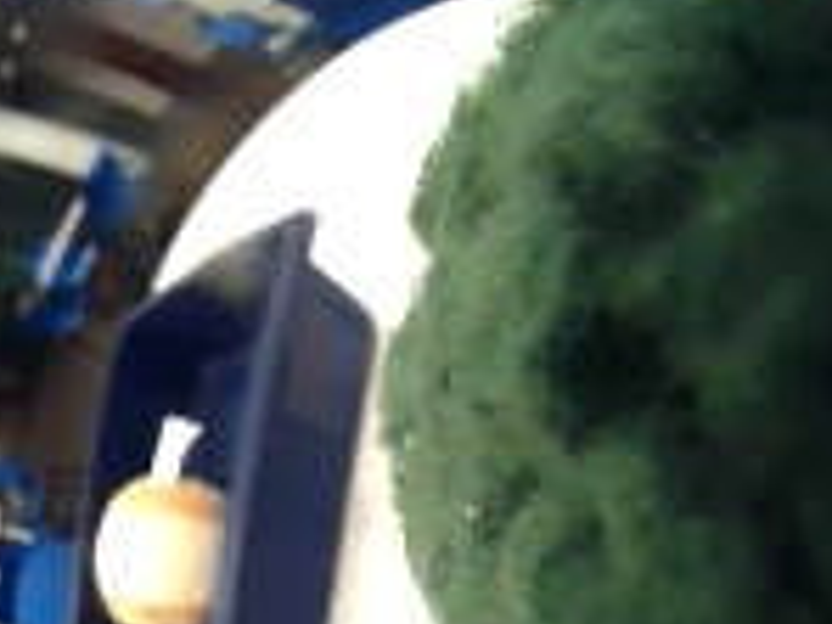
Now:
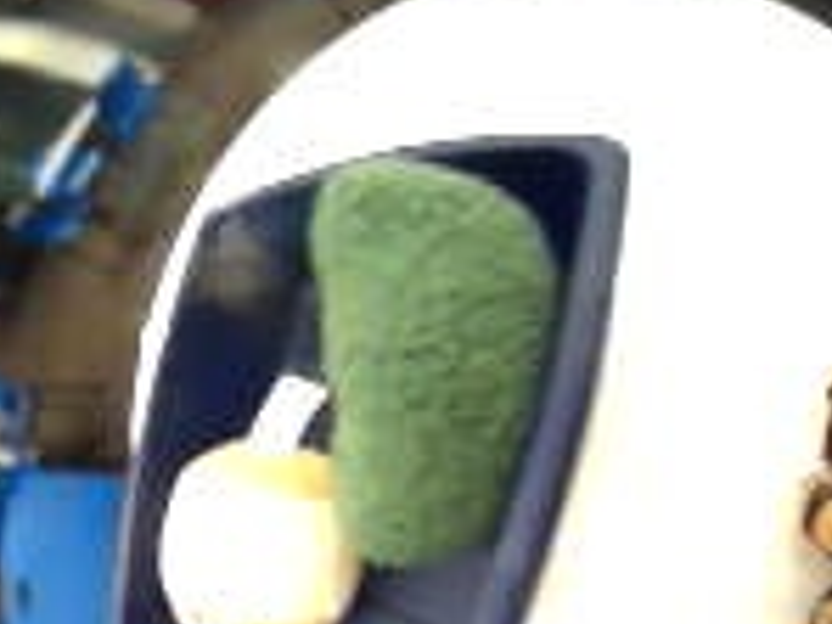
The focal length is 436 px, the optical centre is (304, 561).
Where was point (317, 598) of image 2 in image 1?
[184, 571]
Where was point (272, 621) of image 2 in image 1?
[152, 590]
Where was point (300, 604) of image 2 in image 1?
[171, 576]
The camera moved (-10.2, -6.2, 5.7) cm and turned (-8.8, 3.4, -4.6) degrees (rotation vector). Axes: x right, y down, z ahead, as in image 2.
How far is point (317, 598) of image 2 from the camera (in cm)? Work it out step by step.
In image 1: (184, 571)
Lens distortion: small
Corrected for the turn = (184, 571) rotated by (8.8, -3.4, 4.6) degrees = (157, 492)
Shift in x = 157 - 317 = -160 px
Pixels from centre = 157 - 304 = -147 px
Depth = (focal length * move right - pixels from centre * move ahead) / shift = (436 * (-10.2) - (-147) * 5.7) / (-160) = (-4447.2 - (-837.9)) / (-160) = -3609.3 / (-160) = 22.6 cm
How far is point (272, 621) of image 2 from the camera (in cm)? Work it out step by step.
In image 1: (152, 590)
Lens distortion: small
Corrected for the turn = (152, 590) rotated by (8.8, -3.4, 4.6) degrees = (122, 509)
Shift in x = 122 - 272 = -150 px
Pixels from centre = 122 - 304 = -182 px
Depth = (focal length * move right - pixels from centre * move ahead) / shift = (436 * (-10.2) - (-182) * 5.7) / (-150) = (-4447.2 - (-1037.4)) / (-150) = -3409.8 / (-150) = 22.7 cm
